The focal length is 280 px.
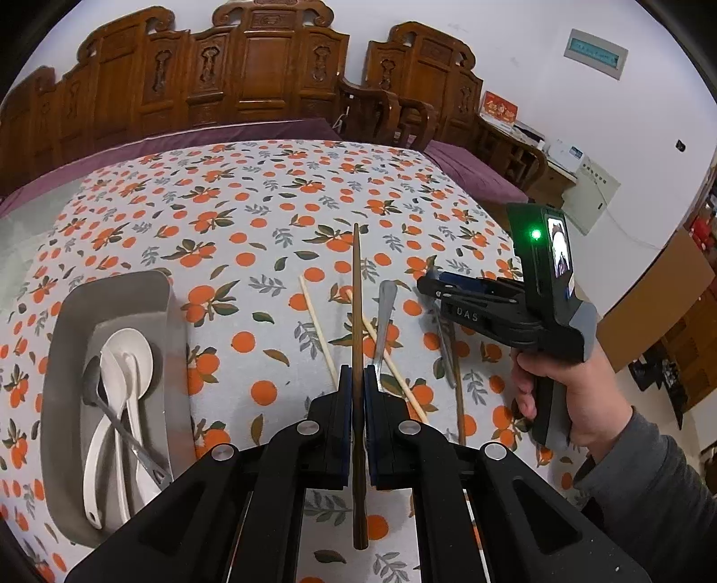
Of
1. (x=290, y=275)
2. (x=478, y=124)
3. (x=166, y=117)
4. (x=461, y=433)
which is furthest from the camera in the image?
(x=478, y=124)

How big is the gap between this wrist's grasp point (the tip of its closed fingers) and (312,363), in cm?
10.1

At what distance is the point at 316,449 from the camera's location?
2.82 inches

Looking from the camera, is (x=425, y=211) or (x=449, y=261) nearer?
(x=449, y=261)

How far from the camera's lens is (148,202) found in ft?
1.015

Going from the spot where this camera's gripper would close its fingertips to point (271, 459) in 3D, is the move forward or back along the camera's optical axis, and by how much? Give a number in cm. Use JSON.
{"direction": "back", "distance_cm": 6.9}

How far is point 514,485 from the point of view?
0.050 m

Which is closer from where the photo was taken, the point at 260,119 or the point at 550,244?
the point at 550,244

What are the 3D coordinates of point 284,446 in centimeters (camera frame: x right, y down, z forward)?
(-2.0, 3.9, 6.7)

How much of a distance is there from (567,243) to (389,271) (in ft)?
0.647

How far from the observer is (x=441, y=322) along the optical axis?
0.284 metres

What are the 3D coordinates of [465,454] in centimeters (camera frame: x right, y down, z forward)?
(3.1, 4.4, 6.8)

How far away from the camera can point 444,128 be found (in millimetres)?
1218

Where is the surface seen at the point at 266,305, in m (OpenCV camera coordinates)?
(-0.086, 0.000, 0.249)

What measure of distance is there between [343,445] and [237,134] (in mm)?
1066

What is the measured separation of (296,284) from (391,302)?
99 millimetres

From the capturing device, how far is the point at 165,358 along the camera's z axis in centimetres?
14.3

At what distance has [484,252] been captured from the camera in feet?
1.309

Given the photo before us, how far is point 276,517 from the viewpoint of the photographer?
0.042 m

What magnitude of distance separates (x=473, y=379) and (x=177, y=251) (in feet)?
1.144

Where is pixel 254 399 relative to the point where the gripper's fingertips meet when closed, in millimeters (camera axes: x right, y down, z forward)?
(-79, 38, 62)

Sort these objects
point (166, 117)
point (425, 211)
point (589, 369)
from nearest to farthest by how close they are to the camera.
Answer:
1. point (589, 369)
2. point (425, 211)
3. point (166, 117)

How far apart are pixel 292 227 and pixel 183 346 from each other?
0.199m

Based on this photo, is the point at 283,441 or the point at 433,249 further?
the point at 433,249

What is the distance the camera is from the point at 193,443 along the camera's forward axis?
155 millimetres

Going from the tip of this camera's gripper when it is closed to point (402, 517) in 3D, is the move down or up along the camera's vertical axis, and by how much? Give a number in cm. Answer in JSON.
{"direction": "down", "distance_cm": 12.1}

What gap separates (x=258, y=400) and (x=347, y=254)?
0.633ft
